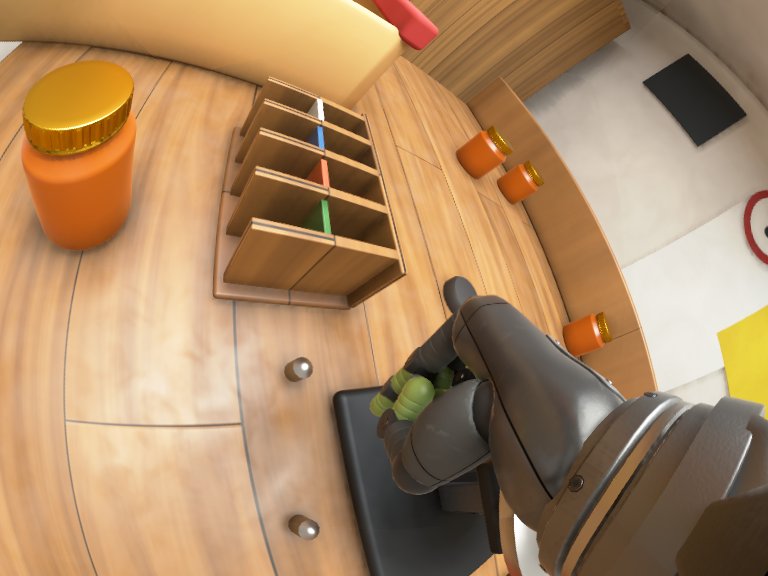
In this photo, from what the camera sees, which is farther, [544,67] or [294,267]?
[544,67]

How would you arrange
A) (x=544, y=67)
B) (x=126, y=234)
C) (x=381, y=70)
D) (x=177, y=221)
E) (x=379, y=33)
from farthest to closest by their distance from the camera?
(x=544, y=67) → (x=381, y=70) → (x=379, y=33) → (x=177, y=221) → (x=126, y=234)

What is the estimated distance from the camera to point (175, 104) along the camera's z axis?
259mm

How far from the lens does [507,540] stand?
0.435ft

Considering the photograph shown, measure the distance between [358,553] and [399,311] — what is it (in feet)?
0.88

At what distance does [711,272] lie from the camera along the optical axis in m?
0.99

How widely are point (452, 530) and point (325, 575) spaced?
5.73 inches

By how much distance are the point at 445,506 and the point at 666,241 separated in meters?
1.92

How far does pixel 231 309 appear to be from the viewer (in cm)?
23.3

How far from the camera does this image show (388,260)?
252 mm

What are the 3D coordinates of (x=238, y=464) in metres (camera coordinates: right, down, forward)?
(-0.108, 0.131, 0.184)

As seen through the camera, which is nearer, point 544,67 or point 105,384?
point 105,384

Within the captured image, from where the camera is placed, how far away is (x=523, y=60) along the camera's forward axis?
142.5 cm

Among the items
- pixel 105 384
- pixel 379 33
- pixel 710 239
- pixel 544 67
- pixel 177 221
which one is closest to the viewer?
pixel 105 384

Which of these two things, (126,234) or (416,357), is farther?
(126,234)

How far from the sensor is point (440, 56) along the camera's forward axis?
1400 mm

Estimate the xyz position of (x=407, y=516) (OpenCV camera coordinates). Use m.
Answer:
(0.022, 0.213, 0.230)

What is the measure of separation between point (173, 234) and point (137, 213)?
0.04 meters

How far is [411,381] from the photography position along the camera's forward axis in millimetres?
147

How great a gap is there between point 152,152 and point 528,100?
2.64 meters

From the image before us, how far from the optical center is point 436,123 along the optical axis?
2.537 ft

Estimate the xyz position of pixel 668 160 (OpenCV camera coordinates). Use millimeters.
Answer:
(1749, -784, 1188)

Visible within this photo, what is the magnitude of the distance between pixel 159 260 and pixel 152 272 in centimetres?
1.2
